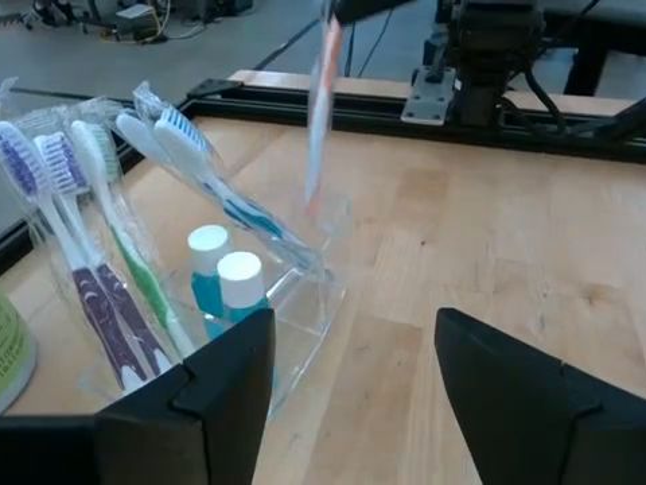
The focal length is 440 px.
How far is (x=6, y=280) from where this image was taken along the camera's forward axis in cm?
35.4

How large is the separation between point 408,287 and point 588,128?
11.82 inches

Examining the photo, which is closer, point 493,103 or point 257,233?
point 257,233

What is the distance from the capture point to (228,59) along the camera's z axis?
11.132 ft

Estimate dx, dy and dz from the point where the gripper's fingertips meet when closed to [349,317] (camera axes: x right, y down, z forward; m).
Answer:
(0.011, 0.034, 0.205)

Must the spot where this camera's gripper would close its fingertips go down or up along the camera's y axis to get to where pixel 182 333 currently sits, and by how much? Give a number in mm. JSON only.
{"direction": "down", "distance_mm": 27}

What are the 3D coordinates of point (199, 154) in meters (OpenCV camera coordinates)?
(-0.057, -0.041, 0.200)

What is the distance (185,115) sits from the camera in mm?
575

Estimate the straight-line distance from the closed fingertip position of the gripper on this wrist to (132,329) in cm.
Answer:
13.2

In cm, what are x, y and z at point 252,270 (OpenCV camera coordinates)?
(-3.5, 1.4, 21.5)

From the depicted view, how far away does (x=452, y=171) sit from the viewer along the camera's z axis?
0.463m

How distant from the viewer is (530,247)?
1.202ft

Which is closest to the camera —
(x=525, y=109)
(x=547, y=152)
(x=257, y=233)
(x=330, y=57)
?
(x=330, y=57)

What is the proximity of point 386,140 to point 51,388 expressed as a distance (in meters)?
0.410

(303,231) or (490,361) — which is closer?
(490,361)

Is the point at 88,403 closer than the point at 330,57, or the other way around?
the point at 330,57

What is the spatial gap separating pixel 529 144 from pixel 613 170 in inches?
3.34

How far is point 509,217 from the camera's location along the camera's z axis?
1.306ft

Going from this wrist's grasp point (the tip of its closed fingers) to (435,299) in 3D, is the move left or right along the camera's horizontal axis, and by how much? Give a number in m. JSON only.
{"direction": "right", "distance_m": 0.076}

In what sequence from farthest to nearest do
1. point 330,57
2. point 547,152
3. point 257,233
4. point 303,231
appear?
point 547,152 > point 303,231 > point 257,233 > point 330,57

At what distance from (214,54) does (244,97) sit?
329.5 cm

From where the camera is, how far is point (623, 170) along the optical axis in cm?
45.3

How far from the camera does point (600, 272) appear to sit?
341 mm

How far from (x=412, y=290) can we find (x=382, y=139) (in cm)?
24.7

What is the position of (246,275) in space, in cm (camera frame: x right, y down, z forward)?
(-3.7, 1.6, 21.1)

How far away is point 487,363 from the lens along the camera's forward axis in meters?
0.079

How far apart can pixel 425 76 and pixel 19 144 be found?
55.3cm
